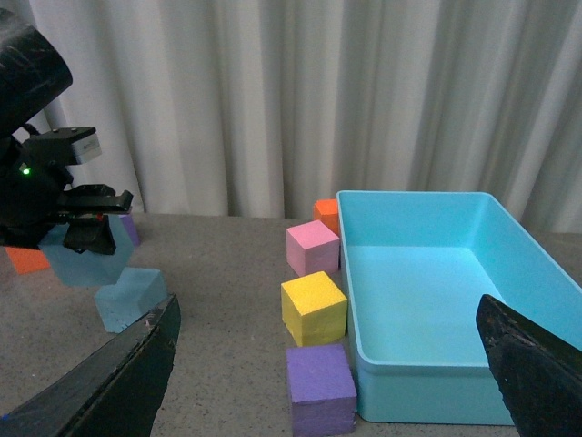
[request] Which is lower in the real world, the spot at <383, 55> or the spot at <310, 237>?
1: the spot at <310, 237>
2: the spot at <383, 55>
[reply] 1
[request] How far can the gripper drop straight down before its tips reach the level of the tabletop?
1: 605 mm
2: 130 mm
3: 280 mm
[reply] 3
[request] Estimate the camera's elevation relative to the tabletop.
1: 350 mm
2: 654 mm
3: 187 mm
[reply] 1
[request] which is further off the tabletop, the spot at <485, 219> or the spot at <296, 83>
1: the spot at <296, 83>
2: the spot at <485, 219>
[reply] 1
